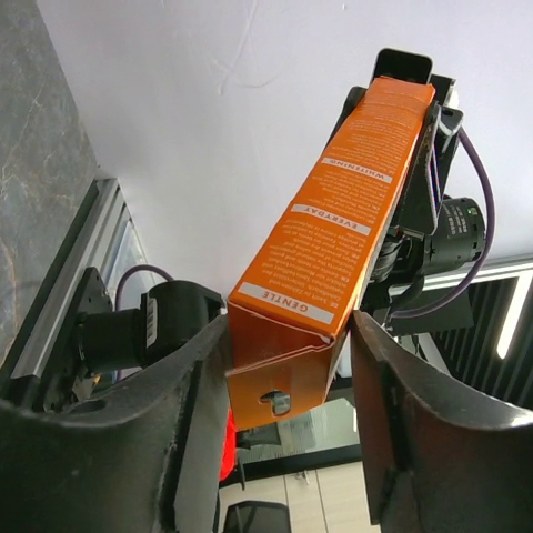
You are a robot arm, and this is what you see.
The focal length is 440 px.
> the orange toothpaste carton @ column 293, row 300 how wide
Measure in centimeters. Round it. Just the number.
3
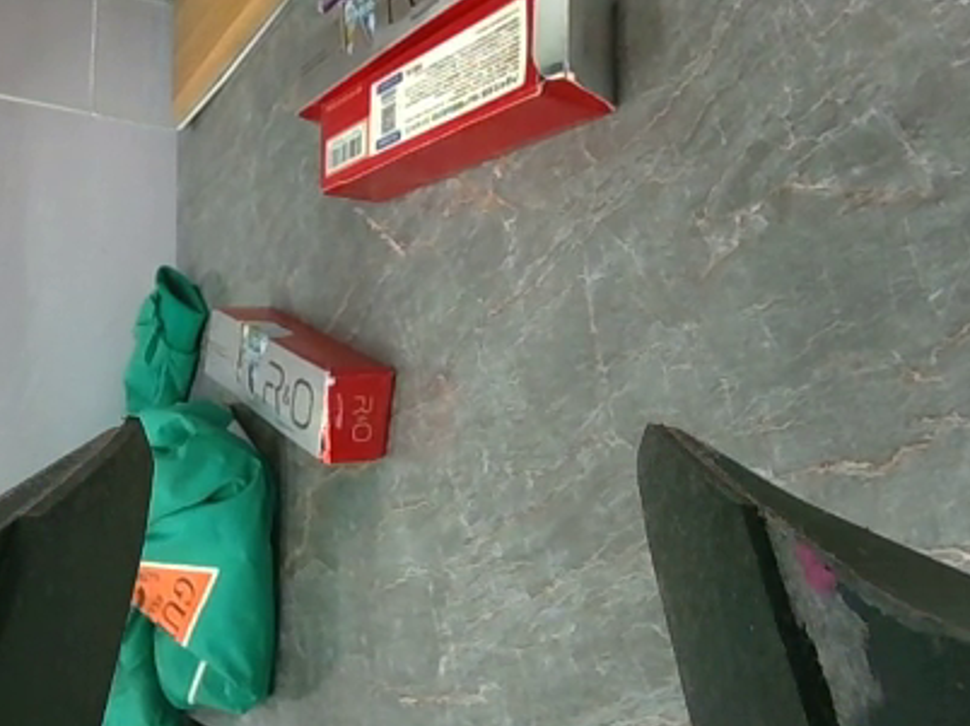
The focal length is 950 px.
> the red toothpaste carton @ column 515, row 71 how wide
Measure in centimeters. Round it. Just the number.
6
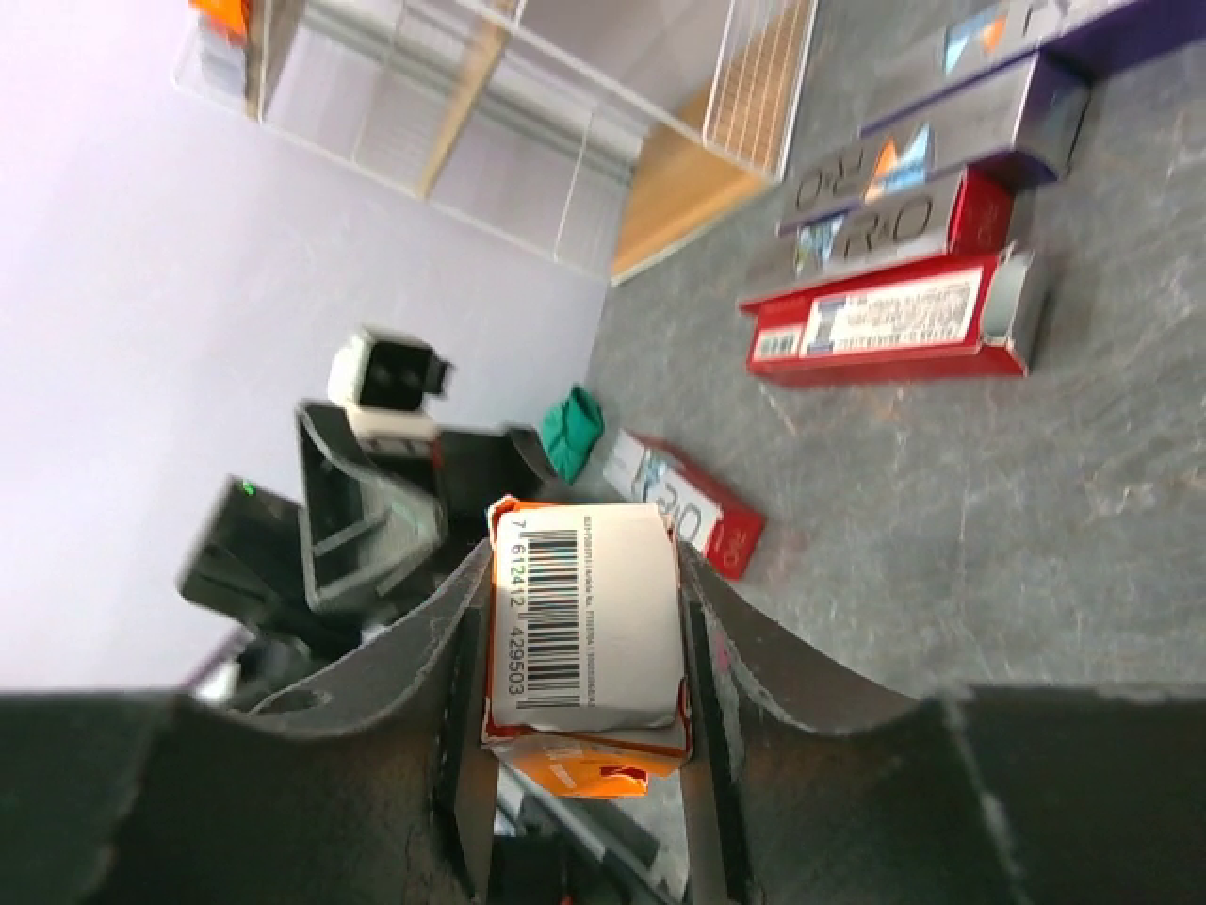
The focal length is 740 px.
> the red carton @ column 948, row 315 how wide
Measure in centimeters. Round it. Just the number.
6
